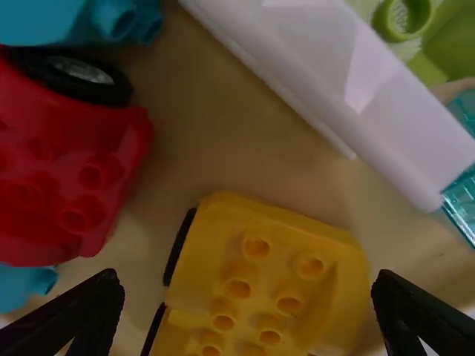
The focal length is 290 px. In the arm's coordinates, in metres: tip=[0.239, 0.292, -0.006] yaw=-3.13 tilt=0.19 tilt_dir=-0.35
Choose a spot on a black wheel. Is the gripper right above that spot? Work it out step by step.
Black wheel: pixel (102, 90)
Spot straight below the gripper: (245, 285)
Gap right in the image ~ -0.038 m
Gap up in the image ~ 0.061 m
Image right, in the arm's axes = (cos(yaw), sin(yaw)) = (cos(-3.13), sin(-3.13)) = (-1.000, -0.012)
Image up, in the arm's axes = (-sin(yaw), cos(yaw)) = (0.012, -1.000)
Move = gap right * image right + gap up * image up = -0.038 * (-1.000, -0.012) + 0.061 * (0.012, -1.000) = (0.039, -0.061) m
Target = tip + move = (0.239, 0.292) + (0.039, -0.061) = (0.278, 0.231) m
Distance to move = sqrt(0.039**2 + (-0.061)**2) = 0.072 m
Lined up (within 0.02 m)? 0.072 >= 0.02, so no
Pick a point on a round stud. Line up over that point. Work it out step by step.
Round stud: pixel (403, 18)
Spot straight below the gripper: (245, 285)
Gap right in the image ~ 0.034 m
Gap up in the image ~ 0.077 m
Image right, in the arm's axes = (cos(yaw), sin(yaw)) = (cos(-3.13), sin(-3.13)) = (-1.000, -0.012)
Image up, in the arm's axes = (-sin(yaw), cos(yaw)) = (0.012, -1.000)
Move = gap right * image right + gap up * image up = 0.034 * (-1.000, -0.012) + 0.077 * (0.012, -1.000) = (-0.033, -0.077) m
Target = tip + move = (0.239, 0.292) + (-0.033, -0.077) = (0.206, 0.215) m
Distance to move = sqrt((-0.033)**2 + (-0.077)**2) = 0.084 m
Lined up before moving (within 0.02 m)? 0.084 >= 0.02, so no
